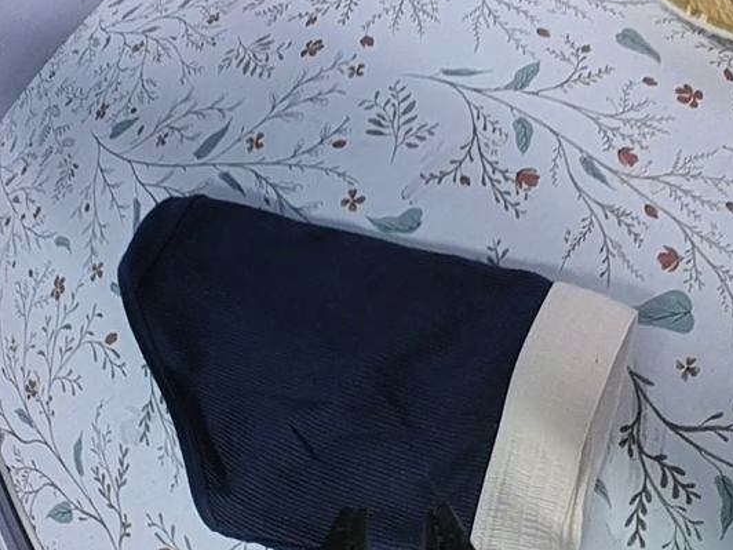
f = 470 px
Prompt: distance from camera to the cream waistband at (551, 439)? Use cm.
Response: Approximately 15.9 centimetres

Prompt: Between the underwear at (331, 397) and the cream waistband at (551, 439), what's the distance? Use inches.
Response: Approximately 3.5 inches

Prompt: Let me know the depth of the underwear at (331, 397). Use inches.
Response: Approximately 7.5 inches

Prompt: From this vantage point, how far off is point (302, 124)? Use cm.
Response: Approximately 26.8 centimetres

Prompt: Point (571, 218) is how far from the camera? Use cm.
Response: Approximately 20.0 centimetres

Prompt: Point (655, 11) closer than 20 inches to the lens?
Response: Yes

